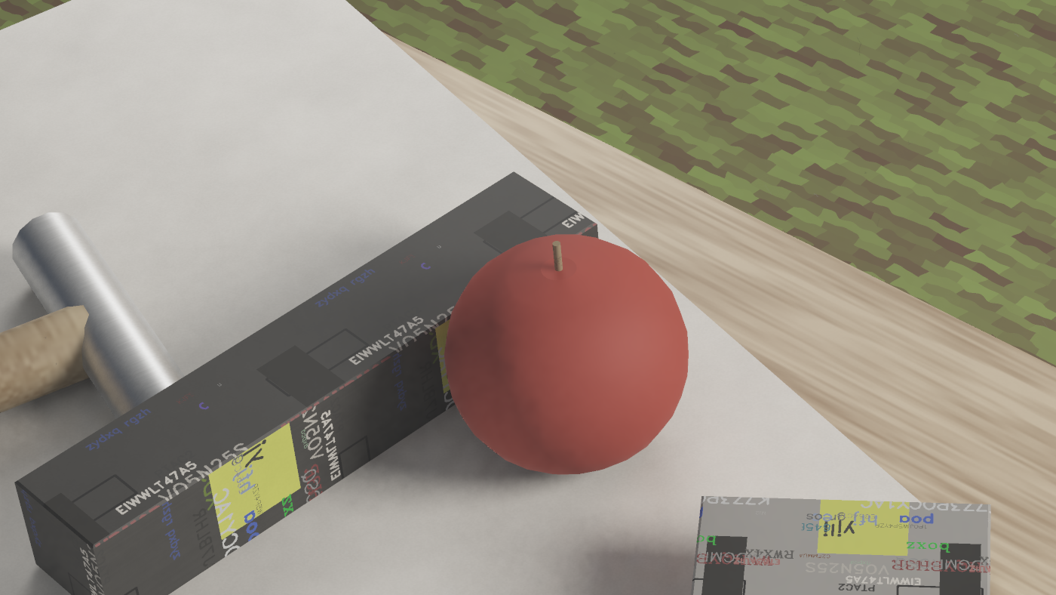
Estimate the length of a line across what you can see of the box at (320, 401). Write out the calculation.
Physical span ≈ 5.5 cm
Edge pixels: (271, 322), (361, 466)
Span in pixels = sqrt((361 - 271)^2 + (466 - 322)^2) = 170 px
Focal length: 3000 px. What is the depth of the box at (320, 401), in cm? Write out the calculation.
Distance = focal length * physical span / span in pixels = 3000 * 5.5 / 170 = 97.1 cm
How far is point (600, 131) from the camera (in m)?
2.15
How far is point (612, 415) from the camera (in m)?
0.93
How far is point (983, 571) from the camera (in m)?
0.88
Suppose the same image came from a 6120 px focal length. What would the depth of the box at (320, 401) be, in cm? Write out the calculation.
Distance = focal length * physical span / span in pixels = 6120 * 5.5 / 170 = 198.0 cm
